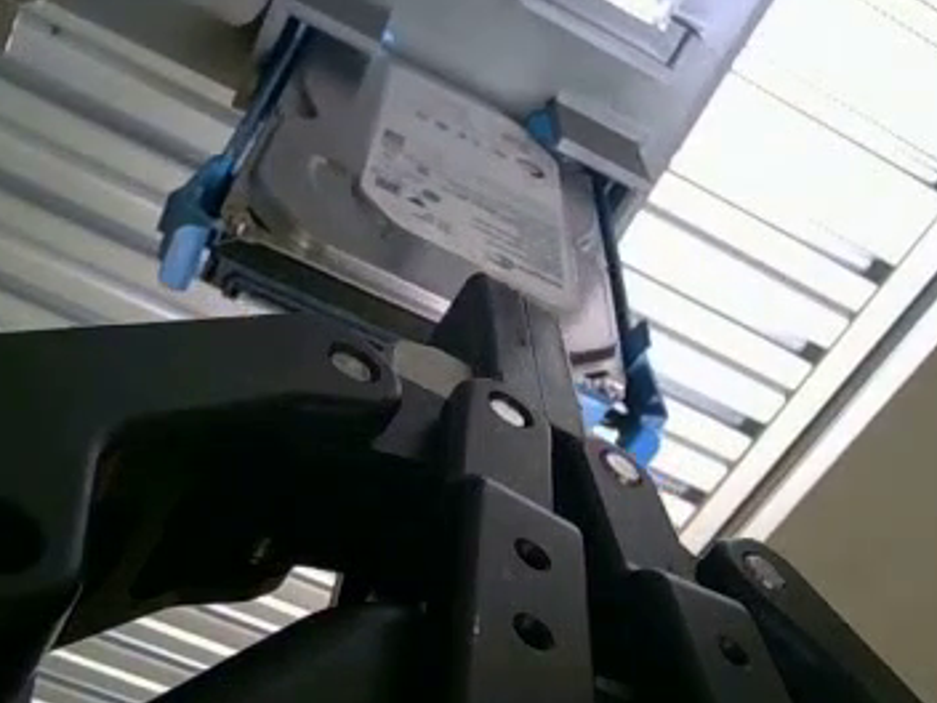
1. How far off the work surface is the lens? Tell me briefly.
It's 350mm up.
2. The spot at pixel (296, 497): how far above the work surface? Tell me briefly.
Its height is 266mm.
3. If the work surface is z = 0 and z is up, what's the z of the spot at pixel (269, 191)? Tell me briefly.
It's 137mm up.
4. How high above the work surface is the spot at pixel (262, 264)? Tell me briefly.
Its height is 152mm.
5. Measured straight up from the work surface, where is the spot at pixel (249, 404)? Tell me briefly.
Its height is 270mm.
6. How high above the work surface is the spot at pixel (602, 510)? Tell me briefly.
Its height is 262mm.
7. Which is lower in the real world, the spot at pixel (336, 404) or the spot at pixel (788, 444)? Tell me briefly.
It's the spot at pixel (788, 444).
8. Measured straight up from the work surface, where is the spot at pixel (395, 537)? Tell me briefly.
Its height is 266mm.
